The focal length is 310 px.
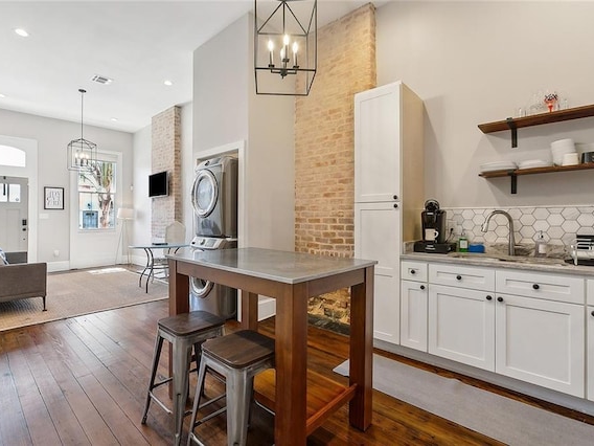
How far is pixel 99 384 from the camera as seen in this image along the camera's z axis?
226 centimetres

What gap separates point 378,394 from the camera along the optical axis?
2.21m

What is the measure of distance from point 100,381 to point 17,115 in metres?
7.09

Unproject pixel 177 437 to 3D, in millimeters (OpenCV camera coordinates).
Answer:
(-635, 1130, 1600)

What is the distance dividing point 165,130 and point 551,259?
6.83 metres

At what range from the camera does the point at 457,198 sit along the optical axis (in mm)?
3003

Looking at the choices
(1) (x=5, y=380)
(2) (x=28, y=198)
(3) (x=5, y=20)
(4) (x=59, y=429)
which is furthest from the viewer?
(2) (x=28, y=198)

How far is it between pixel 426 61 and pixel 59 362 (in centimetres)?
448

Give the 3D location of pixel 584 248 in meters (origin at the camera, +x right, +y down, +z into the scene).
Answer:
(1.98, 0.18, 2.20)

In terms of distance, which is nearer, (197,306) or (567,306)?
(567,306)

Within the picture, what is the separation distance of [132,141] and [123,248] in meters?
2.90

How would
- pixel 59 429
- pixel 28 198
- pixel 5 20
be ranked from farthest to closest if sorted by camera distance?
pixel 28 198, pixel 5 20, pixel 59 429

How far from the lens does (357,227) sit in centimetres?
310

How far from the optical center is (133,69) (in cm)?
478

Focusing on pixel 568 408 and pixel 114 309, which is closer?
pixel 568 408

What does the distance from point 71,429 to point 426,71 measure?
13.4ft

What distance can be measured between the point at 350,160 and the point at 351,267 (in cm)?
213

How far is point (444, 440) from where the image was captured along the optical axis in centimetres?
176

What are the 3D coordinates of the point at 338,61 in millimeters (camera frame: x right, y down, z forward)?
(489, -1932, 3685)

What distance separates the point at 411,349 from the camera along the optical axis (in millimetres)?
2743

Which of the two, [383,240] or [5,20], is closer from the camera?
[383,240]

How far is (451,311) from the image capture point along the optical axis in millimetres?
2484

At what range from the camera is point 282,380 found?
1.40 m
